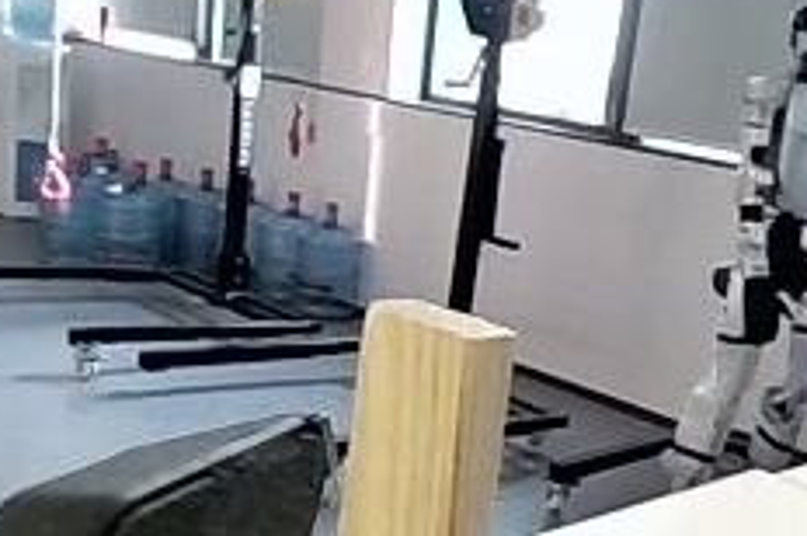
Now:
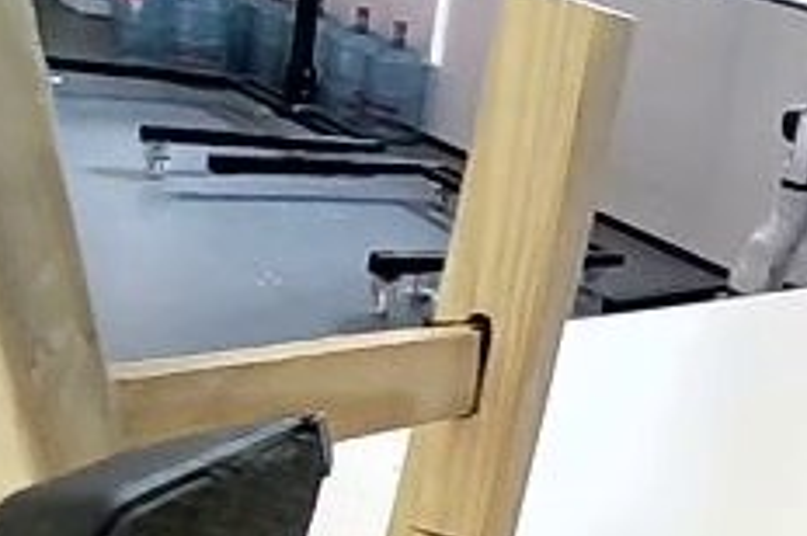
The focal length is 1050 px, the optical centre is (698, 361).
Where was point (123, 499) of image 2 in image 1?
on the gripper
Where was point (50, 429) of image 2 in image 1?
out of view
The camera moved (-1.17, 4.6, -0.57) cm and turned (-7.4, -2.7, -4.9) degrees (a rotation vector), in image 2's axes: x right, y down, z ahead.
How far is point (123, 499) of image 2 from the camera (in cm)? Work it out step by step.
Match in image 1: it moves with the camera, so can't triangulate
Depth ≈ 6.9 cm
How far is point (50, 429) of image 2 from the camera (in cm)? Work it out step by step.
Match in image 1: out of view, so can't triangulate
Depth ≈ 15.2 cm
